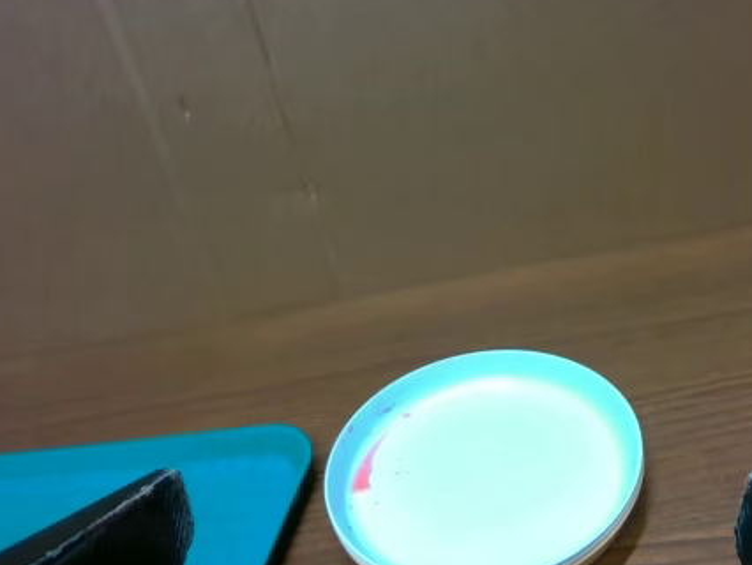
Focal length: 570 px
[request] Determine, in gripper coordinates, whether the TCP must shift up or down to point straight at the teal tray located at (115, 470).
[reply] down
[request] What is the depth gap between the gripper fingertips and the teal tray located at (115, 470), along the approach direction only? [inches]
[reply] about 10.5 inches
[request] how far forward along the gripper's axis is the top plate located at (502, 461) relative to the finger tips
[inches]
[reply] about 7.9 inches
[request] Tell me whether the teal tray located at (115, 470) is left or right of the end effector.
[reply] left
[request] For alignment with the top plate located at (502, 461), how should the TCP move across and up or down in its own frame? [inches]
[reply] right: 0.9 inches, then down: 6.6 inches
